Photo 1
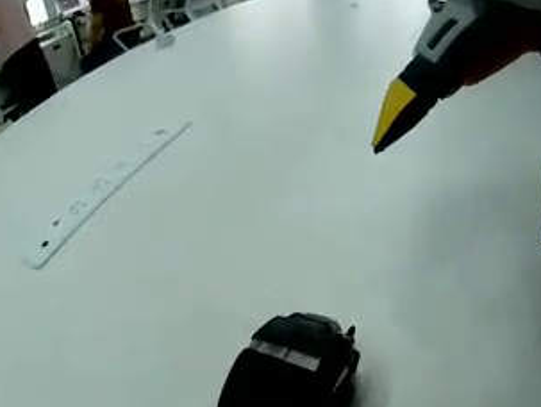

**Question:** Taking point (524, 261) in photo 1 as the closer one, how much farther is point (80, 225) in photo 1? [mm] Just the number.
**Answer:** 135

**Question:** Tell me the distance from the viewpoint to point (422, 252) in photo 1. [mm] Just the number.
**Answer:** 283

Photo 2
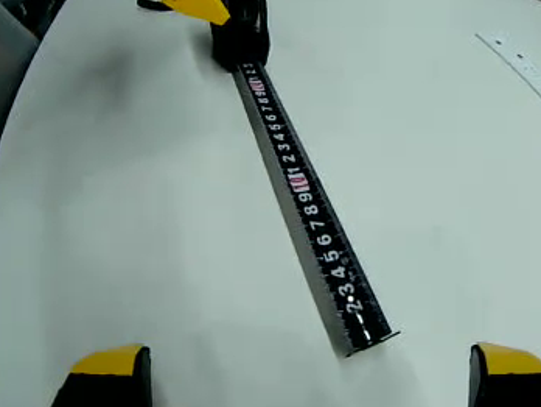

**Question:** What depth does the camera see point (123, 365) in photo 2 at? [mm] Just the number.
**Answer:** 92

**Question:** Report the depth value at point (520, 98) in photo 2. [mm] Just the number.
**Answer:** 261

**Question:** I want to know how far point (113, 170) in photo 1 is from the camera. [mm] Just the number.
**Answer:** 469

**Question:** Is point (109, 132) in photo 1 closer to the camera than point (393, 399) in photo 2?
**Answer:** no

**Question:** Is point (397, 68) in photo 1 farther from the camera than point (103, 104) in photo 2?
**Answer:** yes

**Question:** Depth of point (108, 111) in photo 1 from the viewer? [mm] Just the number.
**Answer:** 660

